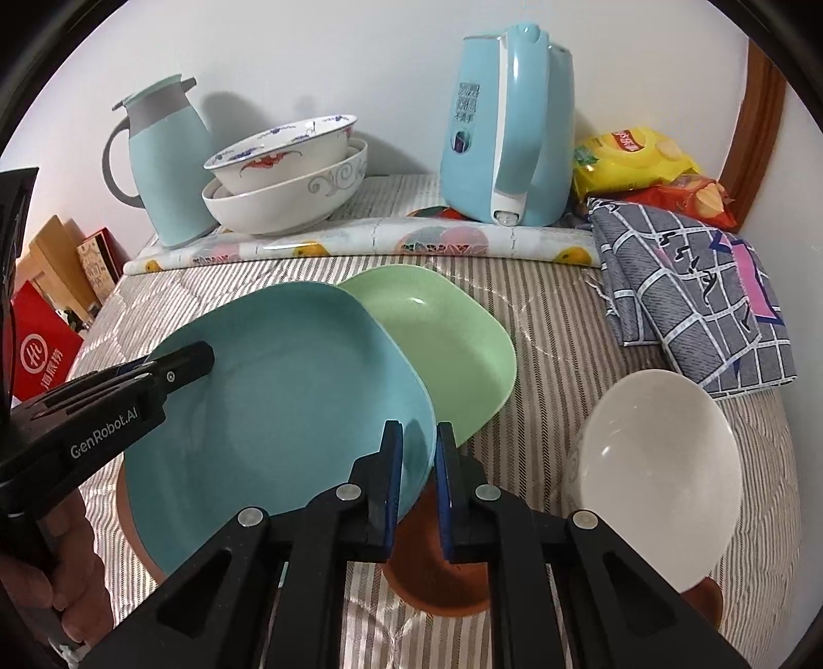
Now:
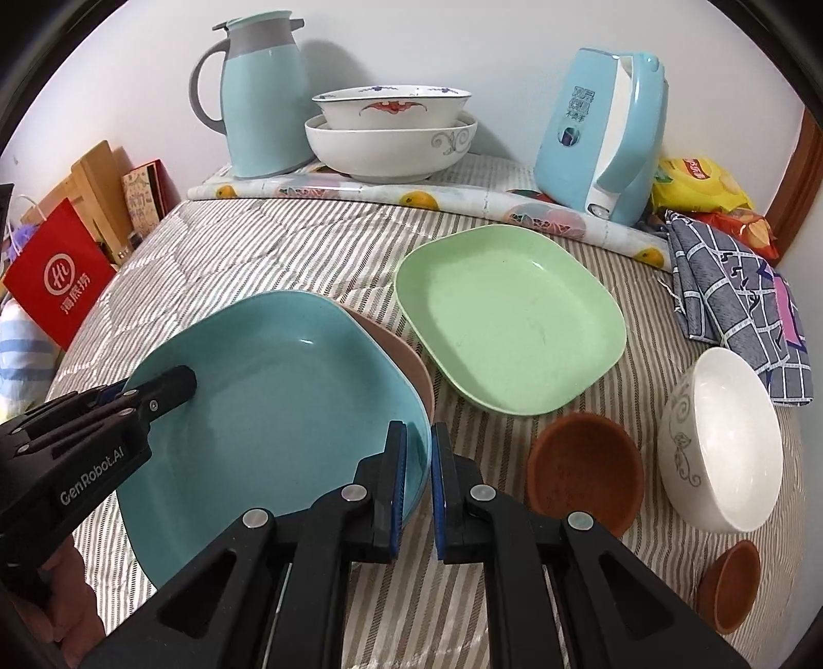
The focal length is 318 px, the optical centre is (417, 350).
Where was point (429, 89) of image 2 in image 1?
[324, 120]
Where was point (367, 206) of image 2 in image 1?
[266, 264]
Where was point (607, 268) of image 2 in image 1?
[519, 282]
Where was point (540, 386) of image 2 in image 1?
hidden
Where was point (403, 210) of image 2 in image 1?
[298, 262]
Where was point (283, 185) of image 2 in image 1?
[195, 255]
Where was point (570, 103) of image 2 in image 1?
[458, 104]
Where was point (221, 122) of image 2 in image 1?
[138, 197]
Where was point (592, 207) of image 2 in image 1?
[497, 214]
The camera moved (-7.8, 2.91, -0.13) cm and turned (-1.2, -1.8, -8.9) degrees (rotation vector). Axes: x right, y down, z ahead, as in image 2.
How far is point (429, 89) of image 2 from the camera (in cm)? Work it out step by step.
In image 1: (324, 120)
Lens distortion: too large to triangulate
Estimated depth: about 31.6 cm
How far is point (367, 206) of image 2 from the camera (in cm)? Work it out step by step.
In image 1: (266, 264)
Lens distortion: too large to triangulate
Estimated depth: about 29.4 cm
